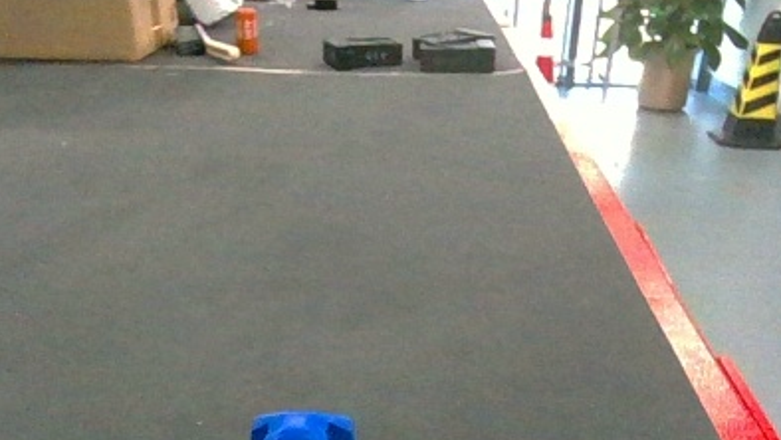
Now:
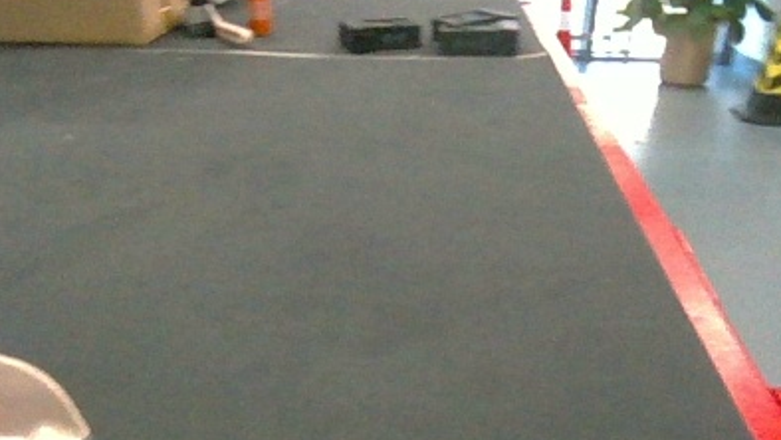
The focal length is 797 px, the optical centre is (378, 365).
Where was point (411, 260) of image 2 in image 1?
[387, 250]
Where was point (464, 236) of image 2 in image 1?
[438, 230]
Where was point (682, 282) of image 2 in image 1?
[643, 270]
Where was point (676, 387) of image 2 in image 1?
[630, 356]
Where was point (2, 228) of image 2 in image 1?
[1, 222]
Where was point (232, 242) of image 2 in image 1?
[219, 234]
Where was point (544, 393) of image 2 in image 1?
[507, 361]
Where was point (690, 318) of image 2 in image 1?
[647, 298]
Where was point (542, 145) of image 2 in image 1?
[514, 151]
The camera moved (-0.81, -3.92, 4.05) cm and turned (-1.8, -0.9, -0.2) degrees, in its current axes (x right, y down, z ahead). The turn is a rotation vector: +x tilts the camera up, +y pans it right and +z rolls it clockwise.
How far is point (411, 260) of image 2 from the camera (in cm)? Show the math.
In image 1: (387, 250)
Lens distortion: small
With the camera's turn undone = (387, 250) rotated by (1.8, 0.9, 0.2) degrees = (400, 224)
Parallax in y = 224 − 260 = -36 px
Pixels from centre = 224 − 365 = -141 px
Depth = (focal length × move down − pixels from centre × move ahead) / parallax = (797 × (-3.92) − (-141) × 4.05) / (-36) = (-3124.24 − (-571.05)) / (-36) = -2553.19 / (-36) = 70.9 cm
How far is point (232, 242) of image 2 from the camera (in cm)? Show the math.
In image 1: (219, 234)
Lens distortion: small
With the camera's turn undone = (219, 234) rotated by (1.8, 0.9, 0.2) degrees = (232, 208)
Parallax in y = 208 − 242 = -34 px
Pixels from centre = 208 − 365 = -157 px
Depth = (focal length × move down − pixels from centre × move ahead) / parallax = (797 × (-3.92) − (-157) × 4.05) / (-34) = (-3124.24 − (-635.85)) / (-34) = -2488.39 / (-34) = 73.2 cm
